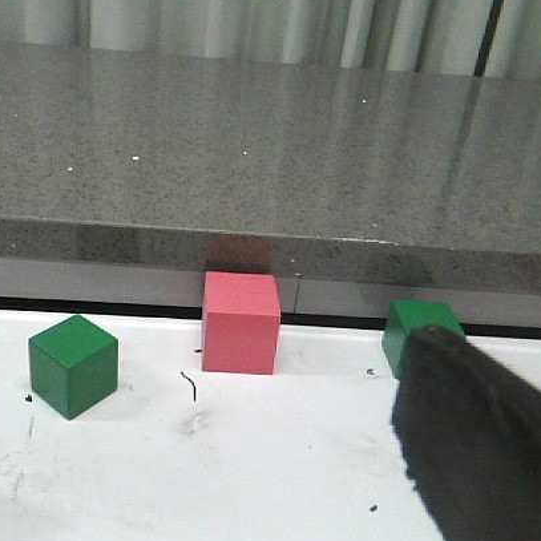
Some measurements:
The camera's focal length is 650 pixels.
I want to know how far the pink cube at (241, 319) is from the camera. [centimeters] About 51.4 cm.
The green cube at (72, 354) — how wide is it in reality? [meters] About 0.075 m.
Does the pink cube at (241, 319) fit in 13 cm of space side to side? Yes.
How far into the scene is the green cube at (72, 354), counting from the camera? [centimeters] About 47.3 cm.
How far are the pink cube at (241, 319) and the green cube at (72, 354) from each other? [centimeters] About 13.3 cm.
